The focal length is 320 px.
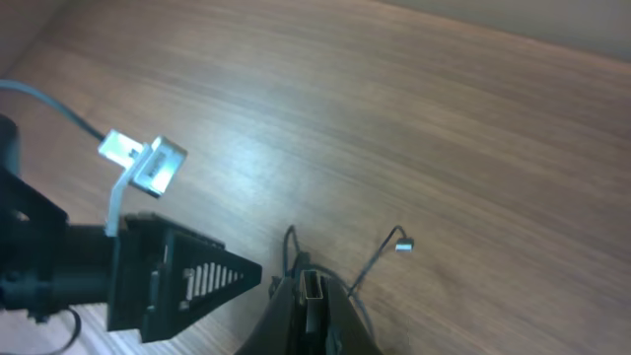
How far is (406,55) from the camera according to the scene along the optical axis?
1.469ft

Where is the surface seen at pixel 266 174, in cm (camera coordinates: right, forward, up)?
(-6.2, 43.2, 0.3)

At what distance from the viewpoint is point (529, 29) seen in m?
0.414

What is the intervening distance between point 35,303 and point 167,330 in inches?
3.29

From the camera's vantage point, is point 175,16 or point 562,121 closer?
point 562,121

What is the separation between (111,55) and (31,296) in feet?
1.712

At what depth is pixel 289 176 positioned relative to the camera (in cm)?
42.5

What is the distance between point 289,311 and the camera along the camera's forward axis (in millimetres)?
70

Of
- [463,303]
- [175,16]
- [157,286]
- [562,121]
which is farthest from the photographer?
[175,16]

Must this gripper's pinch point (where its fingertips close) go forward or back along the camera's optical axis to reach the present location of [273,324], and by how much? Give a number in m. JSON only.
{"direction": "back", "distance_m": 0.030}

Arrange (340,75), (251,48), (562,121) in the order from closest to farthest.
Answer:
(562,121) < (340,75) < (251,48)

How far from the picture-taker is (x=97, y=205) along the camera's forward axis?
1.558ft

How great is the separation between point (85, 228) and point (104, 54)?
502 millimetres

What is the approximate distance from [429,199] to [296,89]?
242 millimetres

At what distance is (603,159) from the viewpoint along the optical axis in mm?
351

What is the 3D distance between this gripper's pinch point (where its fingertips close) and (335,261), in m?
0.289

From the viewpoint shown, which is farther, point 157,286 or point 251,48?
point 251,48

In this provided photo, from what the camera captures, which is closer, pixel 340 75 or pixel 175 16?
pixel 340 75

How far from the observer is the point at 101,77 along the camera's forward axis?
0.565m

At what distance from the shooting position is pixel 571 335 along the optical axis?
306mm

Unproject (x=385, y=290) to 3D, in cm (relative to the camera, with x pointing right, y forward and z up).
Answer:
(8.1, 35.5, -12.7)

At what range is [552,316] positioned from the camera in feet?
1.031

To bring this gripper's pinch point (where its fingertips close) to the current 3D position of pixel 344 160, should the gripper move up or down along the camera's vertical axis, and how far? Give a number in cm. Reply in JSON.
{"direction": "up", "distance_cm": 5.6}

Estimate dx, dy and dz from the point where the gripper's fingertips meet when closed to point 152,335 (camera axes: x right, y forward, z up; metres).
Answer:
(-0.096, 0.095, -0.060)

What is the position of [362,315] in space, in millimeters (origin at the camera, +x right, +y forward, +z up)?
(55, 351, -153)

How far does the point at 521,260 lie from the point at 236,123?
39.6 cm

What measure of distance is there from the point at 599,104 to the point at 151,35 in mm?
680
